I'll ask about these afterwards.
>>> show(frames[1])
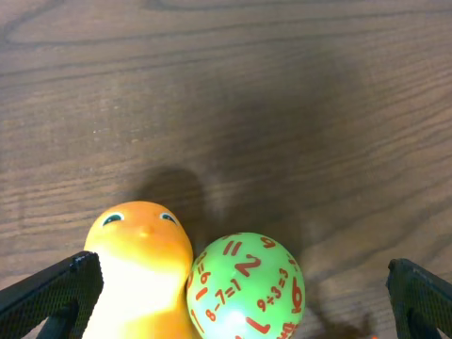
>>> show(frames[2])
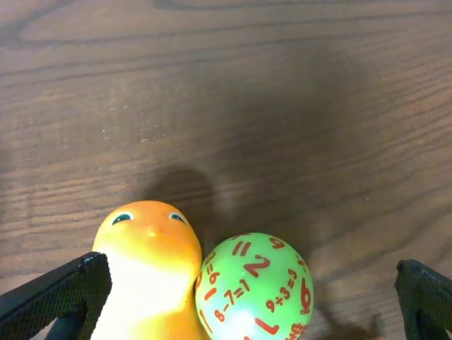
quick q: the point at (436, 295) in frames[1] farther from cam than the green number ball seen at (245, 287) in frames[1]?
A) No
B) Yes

A) No

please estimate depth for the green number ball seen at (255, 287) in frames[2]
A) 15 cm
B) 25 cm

A) 15 cm

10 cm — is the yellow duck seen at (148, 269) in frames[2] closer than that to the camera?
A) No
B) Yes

A) No

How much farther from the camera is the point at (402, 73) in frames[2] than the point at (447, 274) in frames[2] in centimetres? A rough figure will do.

4 cm

